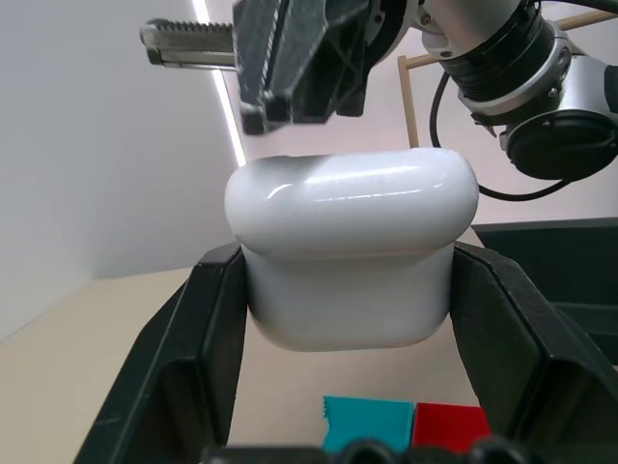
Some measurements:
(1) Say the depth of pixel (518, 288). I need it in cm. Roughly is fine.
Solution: 7
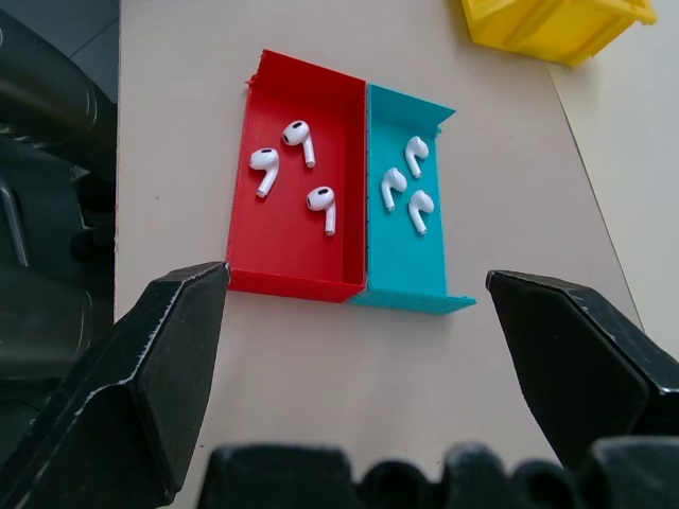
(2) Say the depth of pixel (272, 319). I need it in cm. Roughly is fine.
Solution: 24
